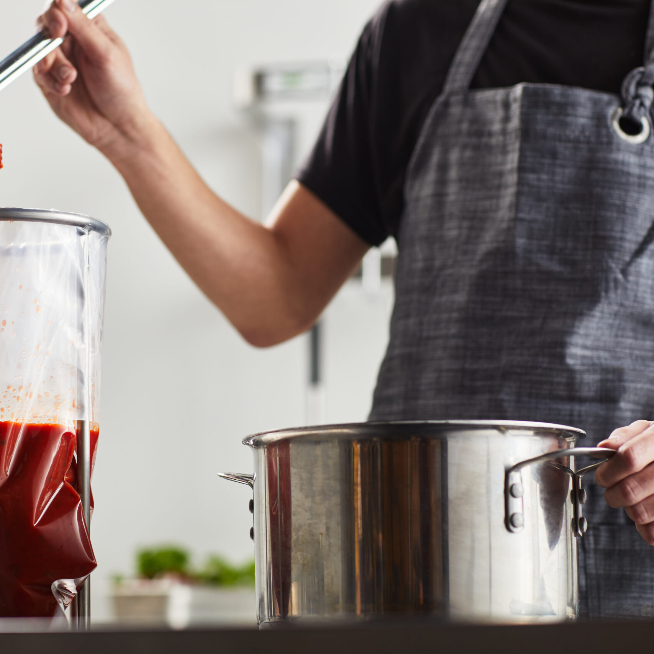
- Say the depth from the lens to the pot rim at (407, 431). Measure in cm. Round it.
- Approximately 119 cm.
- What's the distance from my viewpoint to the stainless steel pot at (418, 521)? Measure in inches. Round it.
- The stainless steel pot at (418, 521) sits about 47 in away.
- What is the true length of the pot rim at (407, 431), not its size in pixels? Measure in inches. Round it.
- About 11 in.
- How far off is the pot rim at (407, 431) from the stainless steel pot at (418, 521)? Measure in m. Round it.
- I get 0.07 m.
